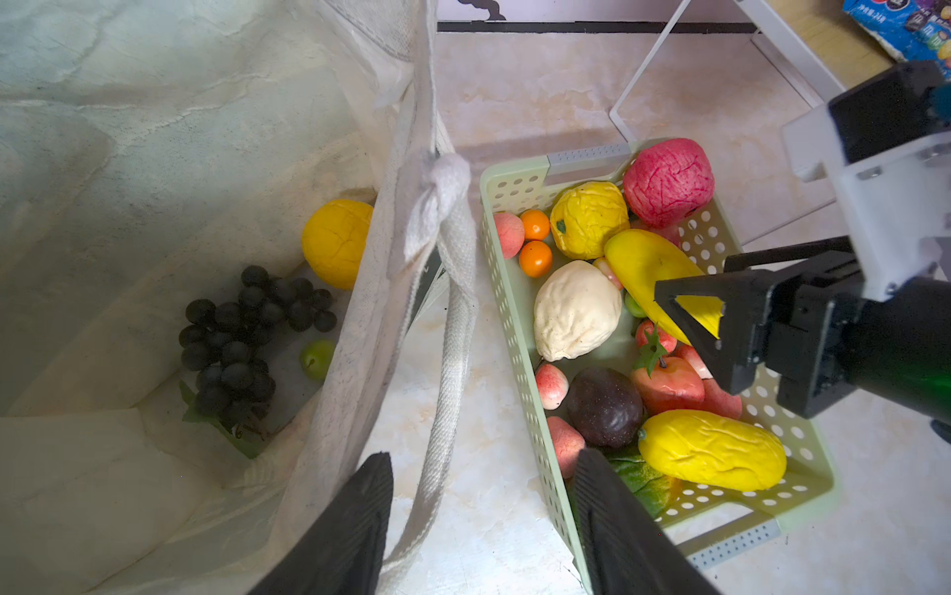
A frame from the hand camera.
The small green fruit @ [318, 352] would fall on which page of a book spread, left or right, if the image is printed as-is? left
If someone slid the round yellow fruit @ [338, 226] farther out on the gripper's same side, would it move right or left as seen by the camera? left
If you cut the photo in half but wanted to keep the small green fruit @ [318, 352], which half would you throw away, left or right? right
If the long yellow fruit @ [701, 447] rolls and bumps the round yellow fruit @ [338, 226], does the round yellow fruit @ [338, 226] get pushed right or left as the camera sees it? left
